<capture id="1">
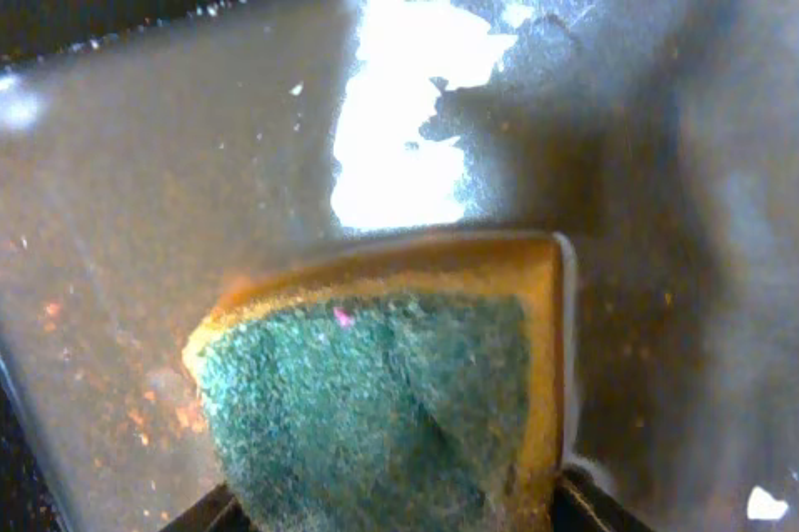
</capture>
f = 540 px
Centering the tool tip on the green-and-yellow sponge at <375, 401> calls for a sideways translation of 0.4 cm left.
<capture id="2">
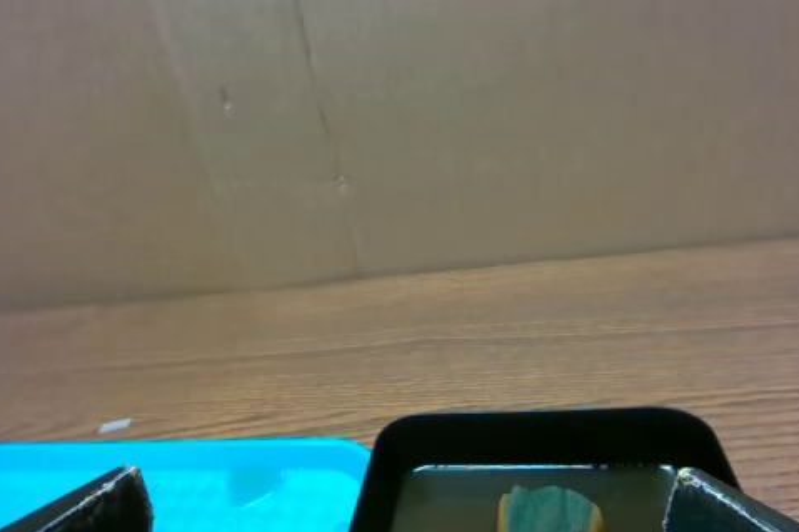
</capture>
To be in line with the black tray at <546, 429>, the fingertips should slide 8.3 cm right.
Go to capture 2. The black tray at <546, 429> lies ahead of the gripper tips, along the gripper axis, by 19.0 cm.
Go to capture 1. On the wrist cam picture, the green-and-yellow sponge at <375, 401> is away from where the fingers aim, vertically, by 2.7 cm up.
